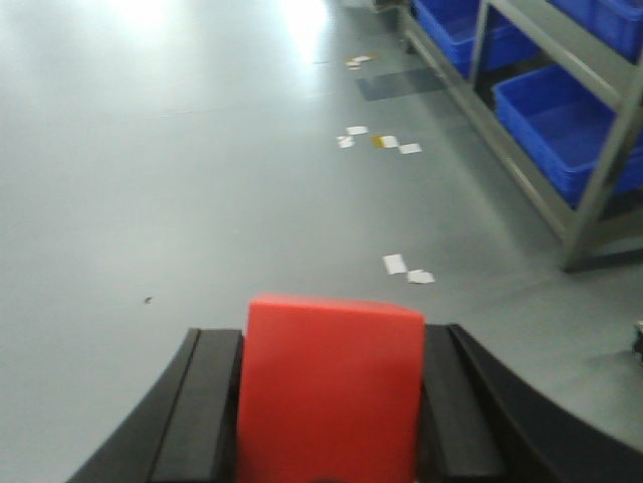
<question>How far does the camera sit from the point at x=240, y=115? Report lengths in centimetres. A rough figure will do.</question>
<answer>About 193cm.</answer>
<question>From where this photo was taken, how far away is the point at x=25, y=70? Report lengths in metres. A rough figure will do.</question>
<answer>It's about 2.21m away.</answer>
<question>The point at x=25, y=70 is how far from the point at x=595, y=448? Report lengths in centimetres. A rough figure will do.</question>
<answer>Roughly 262cm.</answer>
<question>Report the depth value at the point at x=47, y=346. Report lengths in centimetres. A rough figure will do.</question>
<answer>Approximately 125cm.</answer>
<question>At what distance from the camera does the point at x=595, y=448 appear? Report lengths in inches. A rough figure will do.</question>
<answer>The camera is 3in from the point at x=595, y=448.</answer>
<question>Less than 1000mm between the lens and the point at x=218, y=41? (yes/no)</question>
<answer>No</answer>
